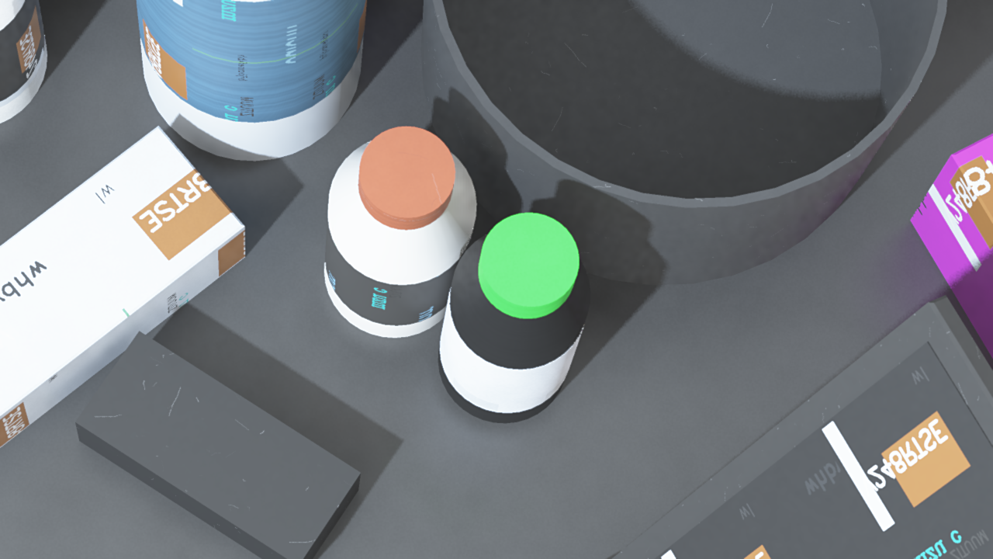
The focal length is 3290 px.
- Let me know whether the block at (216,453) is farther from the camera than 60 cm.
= yes
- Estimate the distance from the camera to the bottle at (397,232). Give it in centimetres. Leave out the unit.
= 103.4
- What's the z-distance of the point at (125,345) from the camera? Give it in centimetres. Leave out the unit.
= 110.5
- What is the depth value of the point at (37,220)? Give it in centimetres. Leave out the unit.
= 108.3
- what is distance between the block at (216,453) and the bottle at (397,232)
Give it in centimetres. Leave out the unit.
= 10.3
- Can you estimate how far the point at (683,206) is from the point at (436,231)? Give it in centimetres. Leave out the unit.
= 7.9
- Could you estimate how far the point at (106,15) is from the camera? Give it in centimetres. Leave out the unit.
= 114.5
